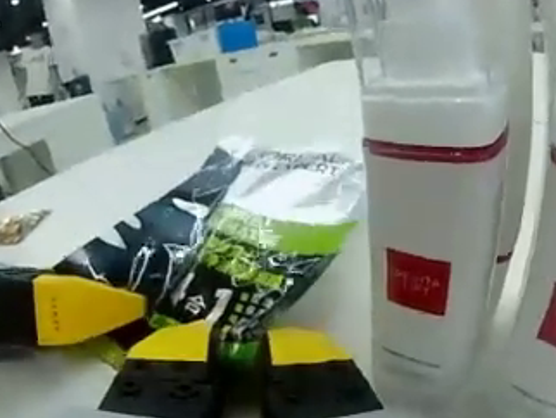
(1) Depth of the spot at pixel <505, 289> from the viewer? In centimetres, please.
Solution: Somewhere near 13.5 cm.
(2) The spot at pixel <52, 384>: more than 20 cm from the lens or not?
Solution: No
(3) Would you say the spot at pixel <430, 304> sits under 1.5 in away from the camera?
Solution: No
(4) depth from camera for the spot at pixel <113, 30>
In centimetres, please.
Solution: About 393.4 cm from the camera.
